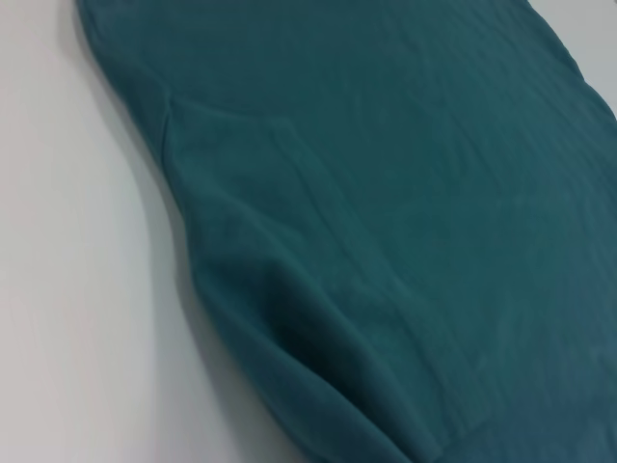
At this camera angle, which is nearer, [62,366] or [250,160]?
[62,366]

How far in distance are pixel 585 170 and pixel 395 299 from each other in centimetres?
28.9

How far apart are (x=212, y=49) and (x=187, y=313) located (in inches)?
6.85

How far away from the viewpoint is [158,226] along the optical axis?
0.854 feet

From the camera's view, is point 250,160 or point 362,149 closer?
point 250,160

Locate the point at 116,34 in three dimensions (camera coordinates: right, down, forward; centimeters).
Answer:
(-9.7, -10.5, 31.0)

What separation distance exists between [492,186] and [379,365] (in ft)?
0.69

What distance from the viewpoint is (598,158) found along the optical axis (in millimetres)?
521

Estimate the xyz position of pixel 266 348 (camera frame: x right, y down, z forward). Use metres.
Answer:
(-0.015, 0.046, 0.237)

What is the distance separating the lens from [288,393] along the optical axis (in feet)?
0.76

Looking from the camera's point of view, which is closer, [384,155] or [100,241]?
[100,241]

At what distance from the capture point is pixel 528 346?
0.33m

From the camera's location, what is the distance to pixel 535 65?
22.83 inches

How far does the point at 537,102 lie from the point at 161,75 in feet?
1.19

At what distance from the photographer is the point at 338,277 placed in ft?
0.94

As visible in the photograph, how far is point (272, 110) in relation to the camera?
0.34 meters

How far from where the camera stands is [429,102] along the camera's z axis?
43.7 cm
